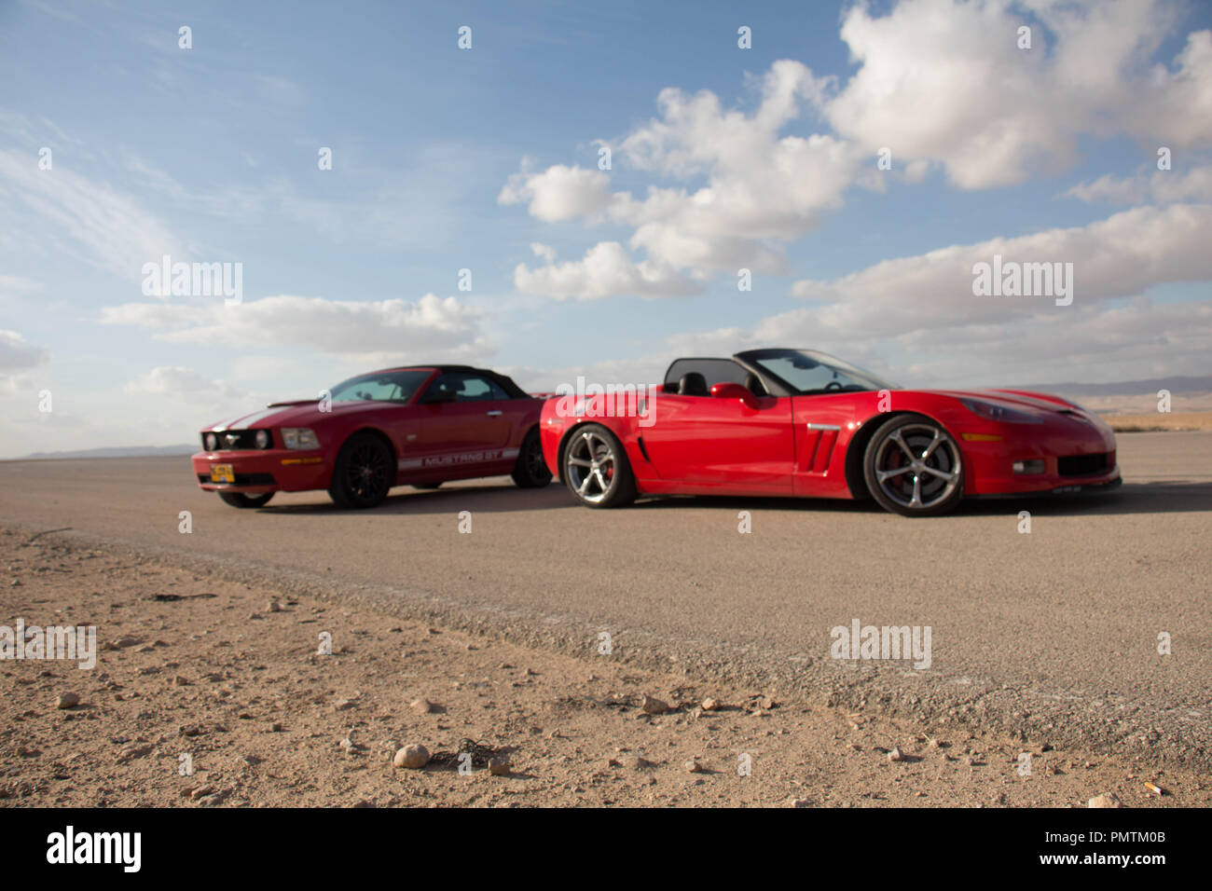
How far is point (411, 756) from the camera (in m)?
2.359
